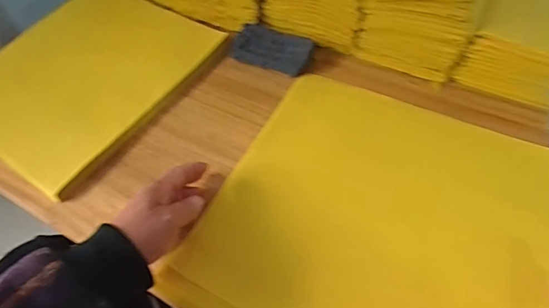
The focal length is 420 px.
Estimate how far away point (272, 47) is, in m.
0.54
